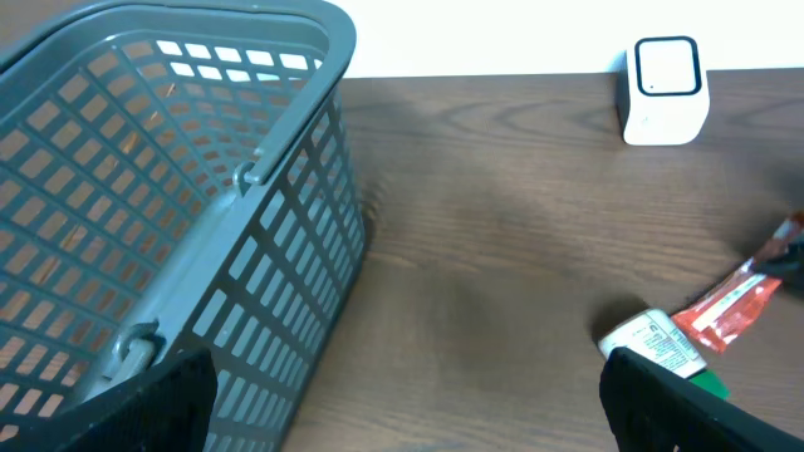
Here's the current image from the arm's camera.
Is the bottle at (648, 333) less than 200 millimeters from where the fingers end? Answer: no
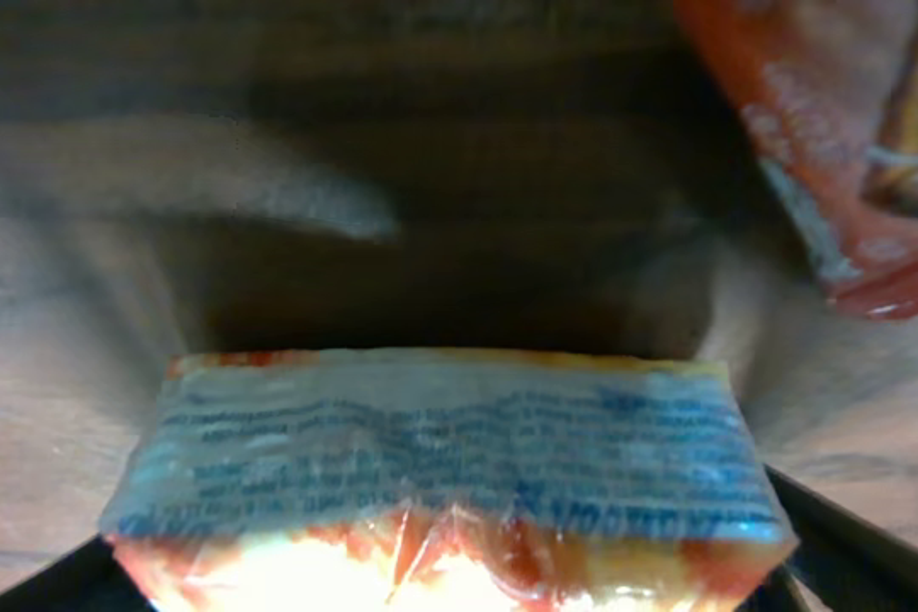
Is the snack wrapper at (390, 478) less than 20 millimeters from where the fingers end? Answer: no
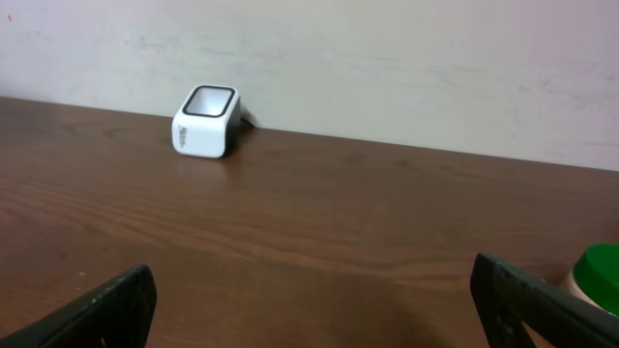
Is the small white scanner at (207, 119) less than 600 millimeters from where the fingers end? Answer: yes
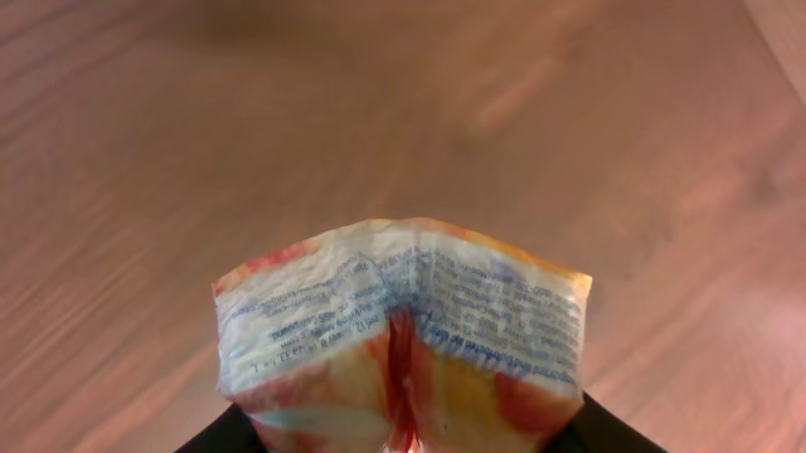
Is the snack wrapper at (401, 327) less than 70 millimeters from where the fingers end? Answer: yes
